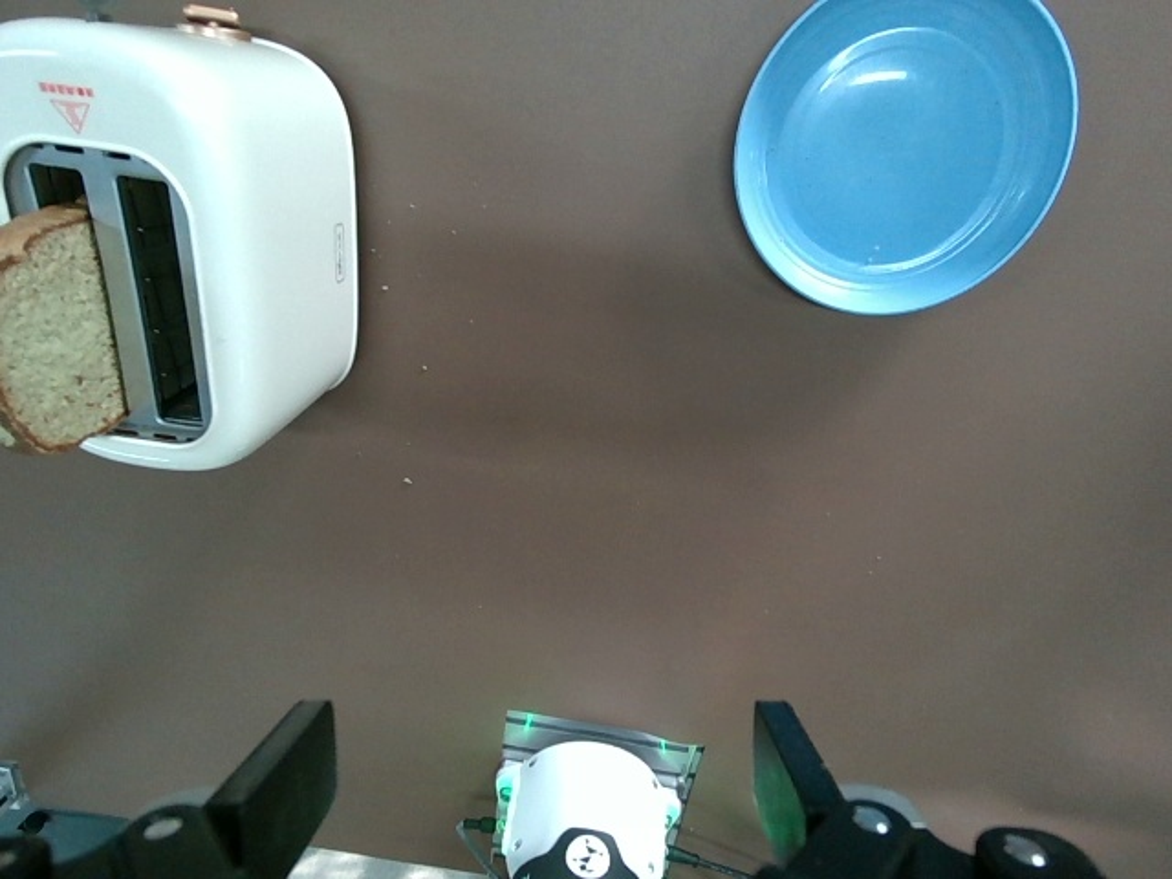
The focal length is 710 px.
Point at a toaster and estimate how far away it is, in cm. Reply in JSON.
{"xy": [202, 141], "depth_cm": 32.3}
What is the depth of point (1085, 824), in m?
0.695
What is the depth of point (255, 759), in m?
0.124
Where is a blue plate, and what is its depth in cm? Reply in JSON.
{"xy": [905, 136], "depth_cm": 43.9}
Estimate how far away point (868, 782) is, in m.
0.694
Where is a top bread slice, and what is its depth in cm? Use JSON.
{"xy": [63, 394], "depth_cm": 34.3}
